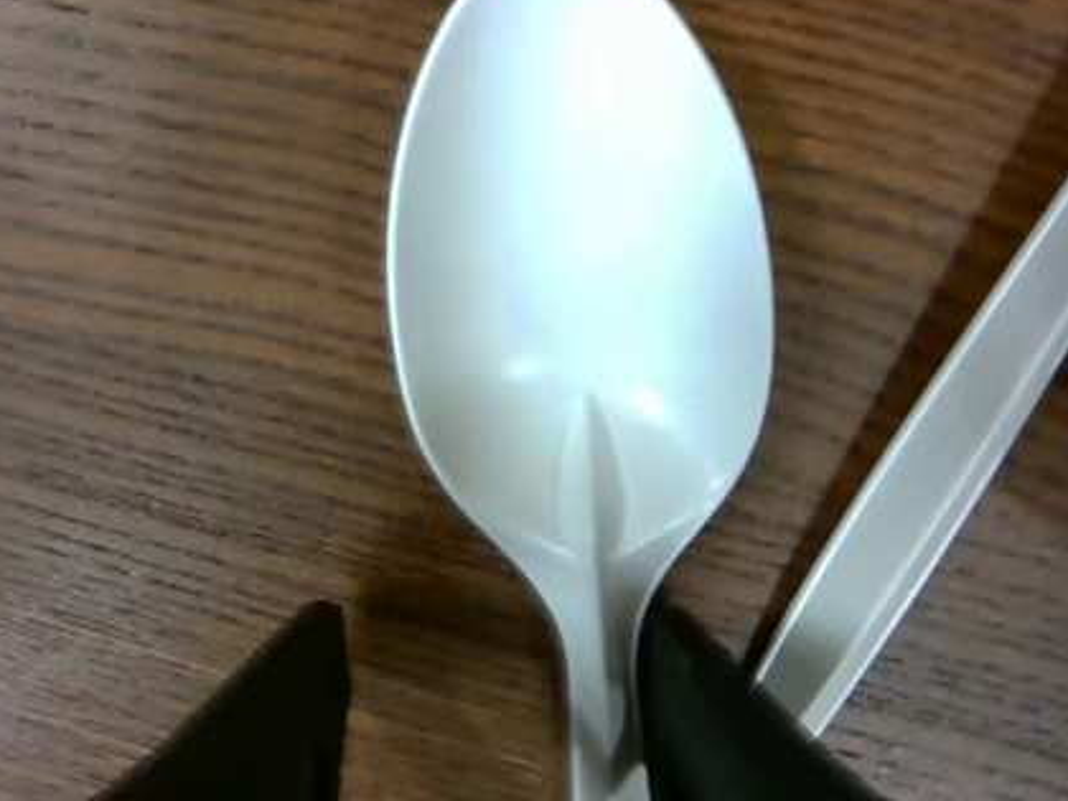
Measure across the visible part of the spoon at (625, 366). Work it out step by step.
Physical span ≈ 3.7 cm
Edges: (397, 366), (769, 366)
Apparent span = 769 − 397 = 372 px
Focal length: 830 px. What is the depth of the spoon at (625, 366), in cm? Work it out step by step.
Distance from the camera = focal length × physical span ÷ apparent span = 830 × 3.7 ÷ 372 = 8.3 cm
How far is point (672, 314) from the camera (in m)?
0.082
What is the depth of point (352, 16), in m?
0.089
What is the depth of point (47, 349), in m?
0.098
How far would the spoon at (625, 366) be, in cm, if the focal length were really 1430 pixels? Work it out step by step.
Distance from the camera = focal length × physical span ÷ apparent span = 1430 × 3.7 ÷ 372 = 14.2 cm
